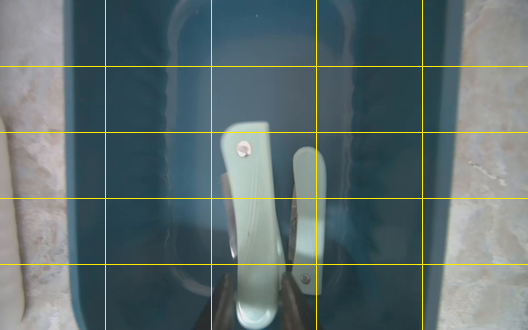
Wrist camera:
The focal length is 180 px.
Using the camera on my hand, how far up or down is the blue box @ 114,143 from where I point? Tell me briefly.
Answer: It's 0.053m up.
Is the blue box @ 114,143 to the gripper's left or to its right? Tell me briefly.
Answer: The answer is left.
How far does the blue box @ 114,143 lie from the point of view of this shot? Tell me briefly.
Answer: It's roughly 0.111m from the lens.
